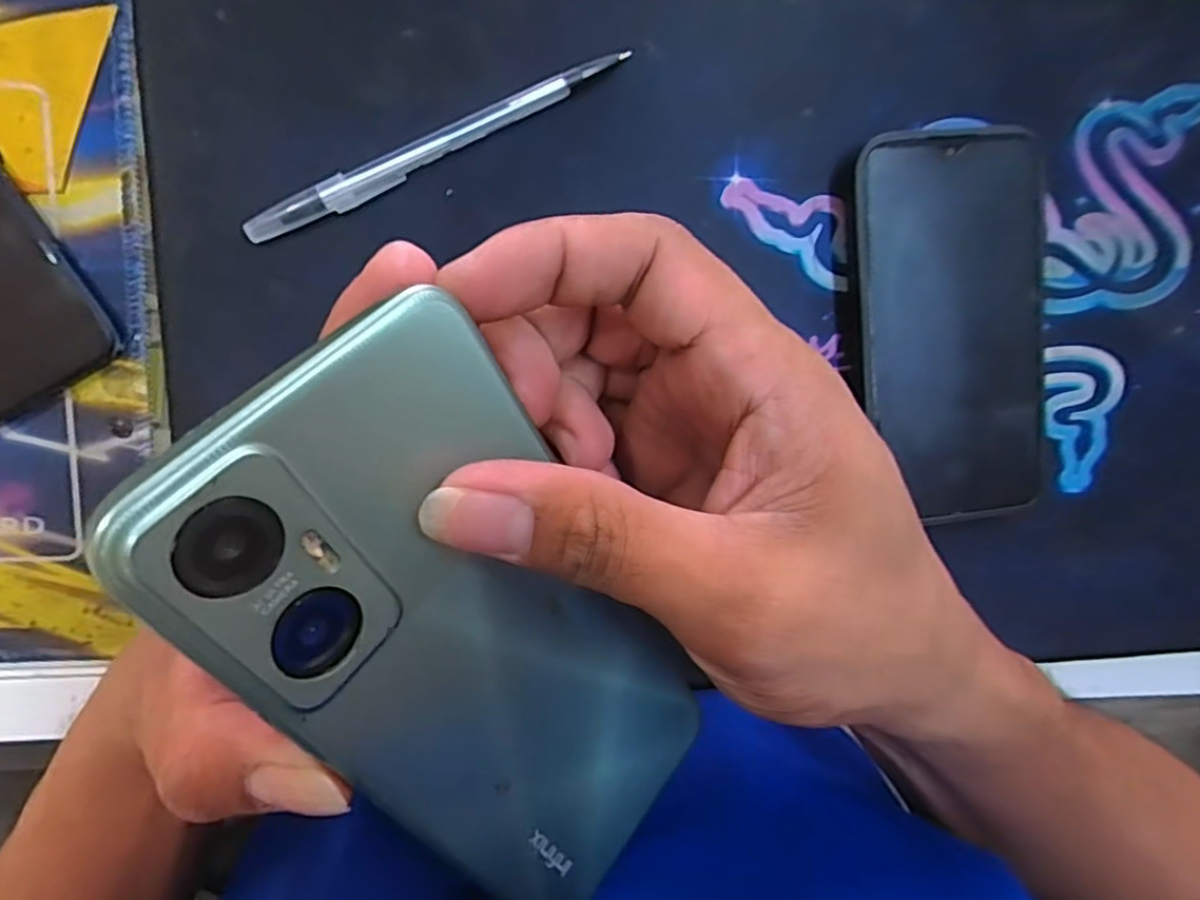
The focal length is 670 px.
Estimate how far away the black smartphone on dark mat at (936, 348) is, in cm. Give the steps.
Edge pixels: (941, 129), (958, 519)
Real size parallel to the image plane ≈ 16.0 cm
Apparent size = √((958 - 941)² + (519 - 129)²) = 390 px
Distance from the camera = focal length × real size / apparent size = 670 × 16.0 / 390 = 27.5 cm
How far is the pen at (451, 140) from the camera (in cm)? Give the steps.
Edge pixels: (243, 233), (630, 57)
Real size parallel to the image plane ≈ 15.7 cm
Apparent size = √((630 - 243)² + (233 - 57)²) = 425 px
Distance from the camera = focal length × real size / apparent size = 670 × 15.7 / 425 = 24.8 cm
